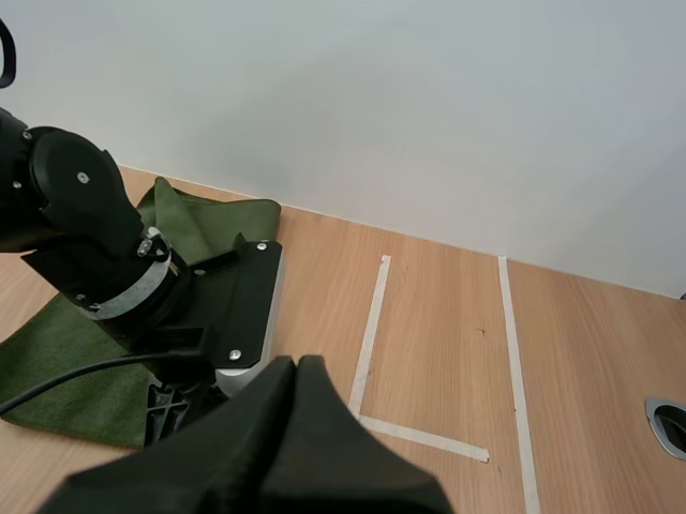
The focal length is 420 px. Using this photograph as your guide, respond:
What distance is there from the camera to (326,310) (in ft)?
1.574

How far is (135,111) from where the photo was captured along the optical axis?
0.573 meters

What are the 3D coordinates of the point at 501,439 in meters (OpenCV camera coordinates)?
(0.144, 0.169, 0.388)

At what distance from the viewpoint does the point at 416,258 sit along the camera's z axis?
0.572 metres

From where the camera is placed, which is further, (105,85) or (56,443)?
(105,85)

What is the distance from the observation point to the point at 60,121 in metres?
0.610

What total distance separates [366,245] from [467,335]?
18.5cm

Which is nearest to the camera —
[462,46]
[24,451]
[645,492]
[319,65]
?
[24,451]

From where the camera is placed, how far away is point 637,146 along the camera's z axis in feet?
1.536

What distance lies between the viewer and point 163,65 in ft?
1.705

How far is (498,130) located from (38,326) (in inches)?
21.03

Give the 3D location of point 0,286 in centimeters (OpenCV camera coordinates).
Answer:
(-37.2, 2.8, 44.1)

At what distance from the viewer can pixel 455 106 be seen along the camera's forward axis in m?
0.480

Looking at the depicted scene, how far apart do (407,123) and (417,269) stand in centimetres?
18.7

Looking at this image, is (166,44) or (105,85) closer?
(166,44)

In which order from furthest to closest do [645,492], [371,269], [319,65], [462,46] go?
1. [371,269]
2. [319,65]
3. [462,46]
4. [645,492]

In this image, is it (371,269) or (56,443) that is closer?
(56,443)

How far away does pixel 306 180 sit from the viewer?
589 mm

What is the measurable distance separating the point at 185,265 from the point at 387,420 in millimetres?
233

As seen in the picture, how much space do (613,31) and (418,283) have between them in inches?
13.11

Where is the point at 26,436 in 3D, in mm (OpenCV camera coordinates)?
(-260, 143, 333)

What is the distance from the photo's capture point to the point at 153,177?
0.628 metres

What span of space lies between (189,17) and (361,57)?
0.672 ft
